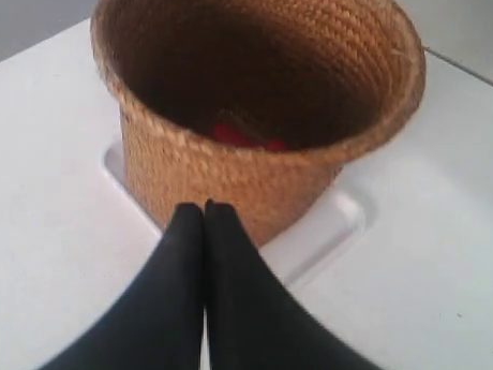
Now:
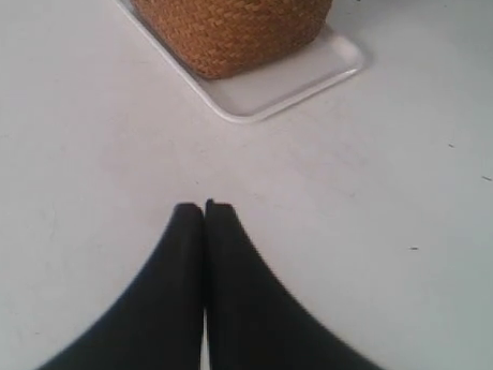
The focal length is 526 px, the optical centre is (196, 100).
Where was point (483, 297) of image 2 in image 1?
out of view
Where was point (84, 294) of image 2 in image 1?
out of view
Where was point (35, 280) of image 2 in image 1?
out of view
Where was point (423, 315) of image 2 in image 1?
out of view
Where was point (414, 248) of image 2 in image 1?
out of view
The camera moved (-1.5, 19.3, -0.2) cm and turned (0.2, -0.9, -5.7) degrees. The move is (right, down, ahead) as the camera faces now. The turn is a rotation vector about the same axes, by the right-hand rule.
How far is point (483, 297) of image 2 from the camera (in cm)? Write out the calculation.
Same point in image 1: out of view, so can't triangulate
Depth: about 37.2 cm
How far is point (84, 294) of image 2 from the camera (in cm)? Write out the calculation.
Same point in image 1: out of view, so can't triangulate
Depth: about 35.3 cm
